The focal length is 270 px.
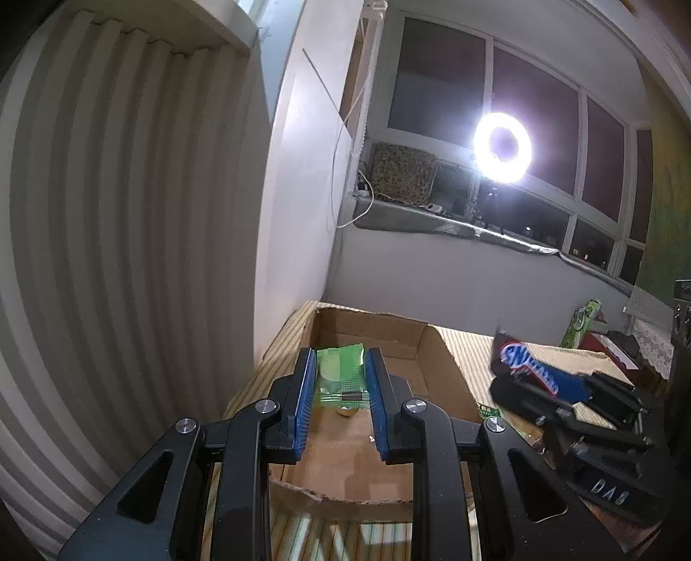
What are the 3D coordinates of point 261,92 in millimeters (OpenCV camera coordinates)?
(-70, -175, 185)

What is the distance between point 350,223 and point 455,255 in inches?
14.77

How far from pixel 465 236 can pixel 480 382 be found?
2.007ft

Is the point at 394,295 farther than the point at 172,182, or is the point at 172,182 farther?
the point at 394,295

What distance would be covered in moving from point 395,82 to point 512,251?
1257mm

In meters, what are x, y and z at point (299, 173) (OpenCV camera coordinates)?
(-0.055, -0.156, 0.340)

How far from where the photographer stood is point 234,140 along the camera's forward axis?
20.6cm

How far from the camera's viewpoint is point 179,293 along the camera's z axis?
0.905 feet

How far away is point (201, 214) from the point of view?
0.782ft

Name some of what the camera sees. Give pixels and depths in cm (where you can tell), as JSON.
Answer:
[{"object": "ribbed wall", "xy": [108, 259]}, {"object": "ring light", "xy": [503, 147]}, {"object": "open cardboard box", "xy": [436, 367], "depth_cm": 30.7}, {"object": "green snack packet", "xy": [340, 378], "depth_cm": 11.5}]

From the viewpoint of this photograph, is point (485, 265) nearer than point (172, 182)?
No

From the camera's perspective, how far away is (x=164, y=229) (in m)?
0.249

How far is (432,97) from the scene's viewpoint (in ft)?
4.165

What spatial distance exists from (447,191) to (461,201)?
10.8 centimetres

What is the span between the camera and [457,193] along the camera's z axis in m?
1.411

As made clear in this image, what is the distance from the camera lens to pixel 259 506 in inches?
1.69

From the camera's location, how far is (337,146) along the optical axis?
21.49 inches

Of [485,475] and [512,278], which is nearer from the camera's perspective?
[485,475]
